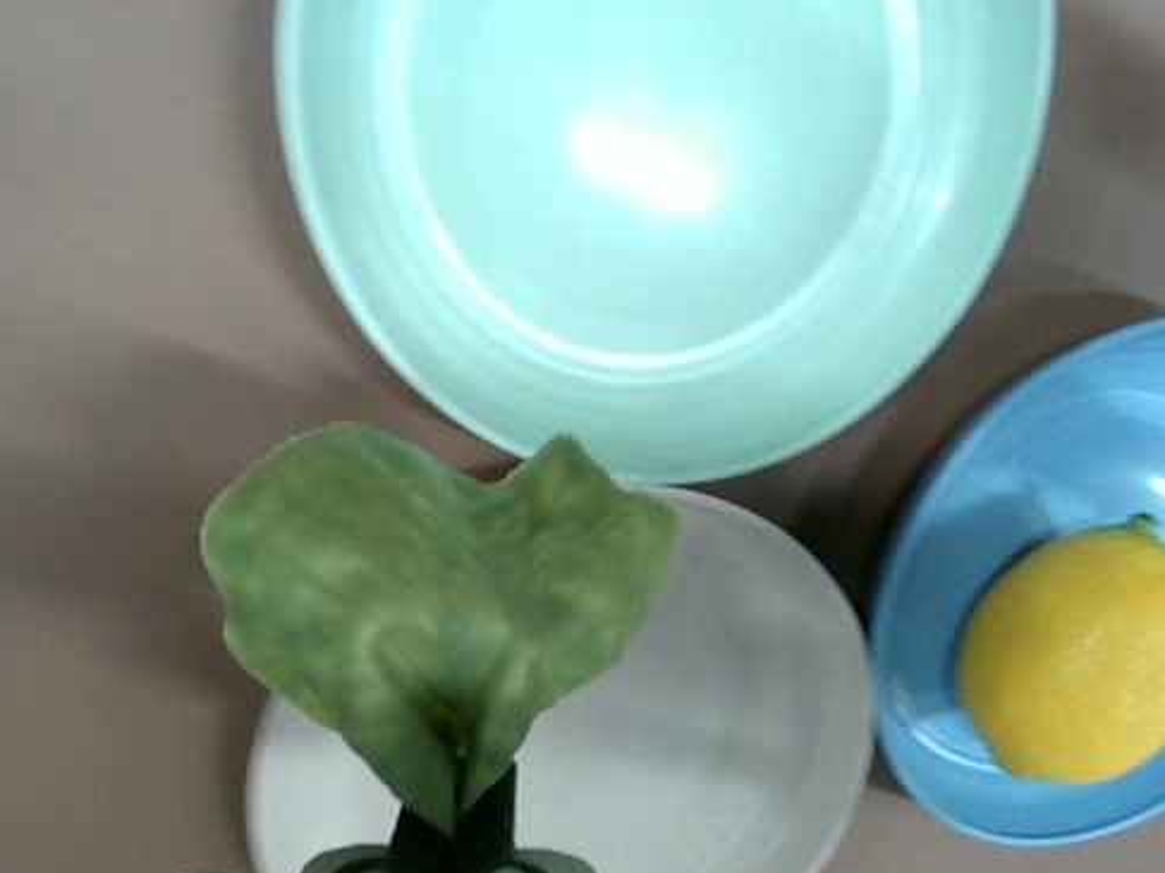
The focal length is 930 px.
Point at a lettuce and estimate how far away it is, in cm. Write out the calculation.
Location: (431, 587)
Edge pixels: (287, 442), (575, 690)
Apparent size = √((575 − 287)² + (690 − 442)²) = 380 px
True size ≈ 5.7 cm
Depth = focal length × true size / apparent size = 930 × 5.7 / 380 = 13.9 cm
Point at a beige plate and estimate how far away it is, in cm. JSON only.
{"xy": [706, 742], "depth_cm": 31.6}
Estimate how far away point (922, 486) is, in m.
0.290
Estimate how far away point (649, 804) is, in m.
0.319
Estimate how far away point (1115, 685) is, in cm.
28.3
